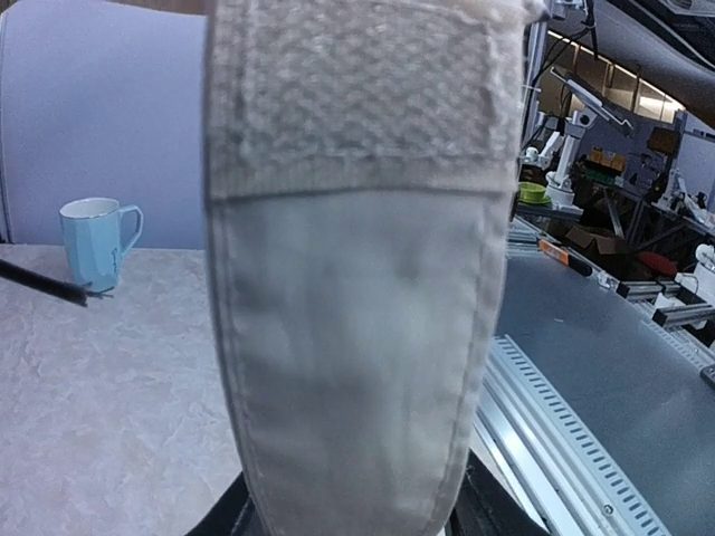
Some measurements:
[INFO] range to point (534,309) (centimetres): 59
[INFO] point (285,380) observed depth (centimetres): 5
[INFO] camera range to point (35,230) (centimetres): 59
